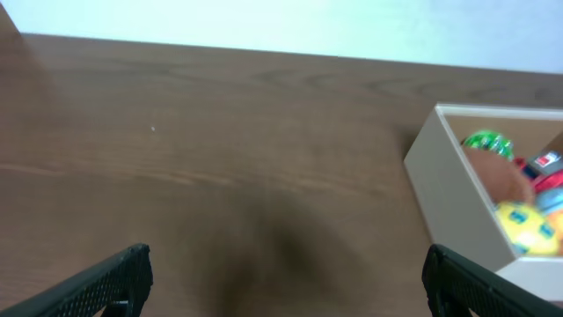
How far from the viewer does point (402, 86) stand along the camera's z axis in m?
0.539

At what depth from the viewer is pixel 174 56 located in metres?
0.557

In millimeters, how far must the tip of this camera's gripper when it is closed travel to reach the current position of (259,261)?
221

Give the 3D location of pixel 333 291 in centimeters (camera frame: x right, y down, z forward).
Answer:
(5.0, 13.3, 28.7)

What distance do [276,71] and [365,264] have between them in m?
0.380

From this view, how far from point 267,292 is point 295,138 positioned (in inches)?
8.67

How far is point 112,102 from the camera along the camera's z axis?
45.6 cm

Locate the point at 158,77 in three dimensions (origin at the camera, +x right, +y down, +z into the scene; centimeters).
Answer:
(-22.3, -14.4, 50.7)

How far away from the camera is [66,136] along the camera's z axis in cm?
40.1

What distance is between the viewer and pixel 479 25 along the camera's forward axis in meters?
0.547

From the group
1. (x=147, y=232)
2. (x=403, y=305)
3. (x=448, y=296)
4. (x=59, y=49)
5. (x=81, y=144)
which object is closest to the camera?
(x=448, y=296)

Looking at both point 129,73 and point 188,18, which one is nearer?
point 129,73

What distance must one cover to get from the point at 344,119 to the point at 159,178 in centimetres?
28.9

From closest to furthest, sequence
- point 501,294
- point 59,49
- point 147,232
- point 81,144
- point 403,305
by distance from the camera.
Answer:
1. point 501,294
2. point 403,305
3. point 147,232
4. point 81,144
5. point 59,49

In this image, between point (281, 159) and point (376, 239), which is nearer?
point (376, 239)

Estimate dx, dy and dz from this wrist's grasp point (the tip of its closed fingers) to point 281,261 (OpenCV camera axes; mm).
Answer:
(-2, 76, 208)

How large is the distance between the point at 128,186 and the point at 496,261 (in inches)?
15.33

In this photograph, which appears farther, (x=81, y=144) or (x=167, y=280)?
(x=81, y=144)

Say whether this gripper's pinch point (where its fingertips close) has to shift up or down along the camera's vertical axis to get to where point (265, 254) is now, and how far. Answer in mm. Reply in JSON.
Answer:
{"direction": "down", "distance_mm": 69}

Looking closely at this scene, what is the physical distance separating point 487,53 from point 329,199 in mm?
509

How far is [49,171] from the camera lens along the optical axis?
0.360 meters

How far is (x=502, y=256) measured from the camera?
8.74 inches

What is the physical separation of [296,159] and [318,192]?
0.060 meters

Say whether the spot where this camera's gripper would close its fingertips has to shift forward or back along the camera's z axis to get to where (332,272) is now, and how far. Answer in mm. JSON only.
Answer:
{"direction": "forward", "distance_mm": 204}

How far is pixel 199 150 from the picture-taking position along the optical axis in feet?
1.313

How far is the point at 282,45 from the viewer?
23.23 inches

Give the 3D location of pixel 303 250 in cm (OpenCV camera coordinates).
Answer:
(2.1, 10.0, 31.3)
